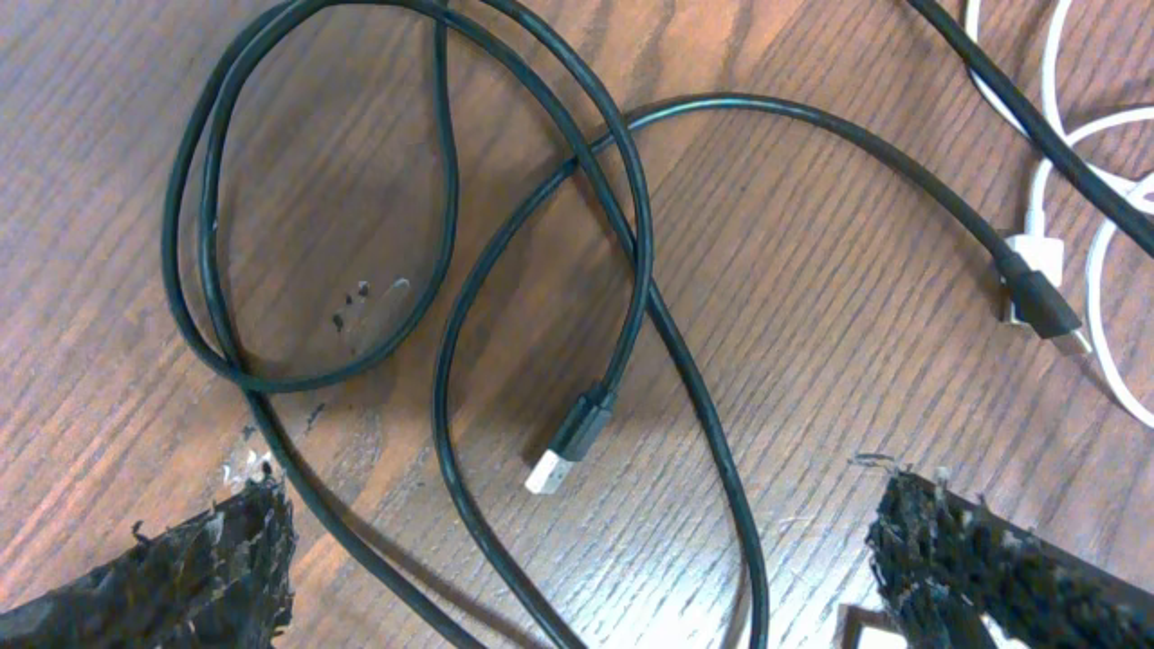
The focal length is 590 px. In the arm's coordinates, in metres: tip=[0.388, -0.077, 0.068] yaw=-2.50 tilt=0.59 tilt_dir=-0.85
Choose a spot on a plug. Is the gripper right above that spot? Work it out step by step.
Plug: at (590, 413)
Going straight down, the gripper lands at: (586, 484)
Offset right in the picture: about 0.001 m
Offset up in the picture: about 0.020 m
Picture right, in the arm's axes = (cos(yaw), sin(yaw)) = (cos(-2.50), sin(-2.50)) = (-0.801, -0.598)
Picture up, in the arm's axes = (-sin(yaw), cos(yaw)) = (0.598, -0.801)
Move = offset right * picture right + offset up * picture up = 0.001 * (-0.801, -0.598) + 0.020 * (0.598, -0.801) = (0.011, -0.017) m
Target = tip + move = (0.388, -0.077) + (0.011, -0.017) = (0.399, -0.094) m
Distance to move = sqrt(0.011^2 + (-0.017)^2) = 0.02025 m
Lined up (within 0.02 m)? 0.02025 >= 0.02, so no
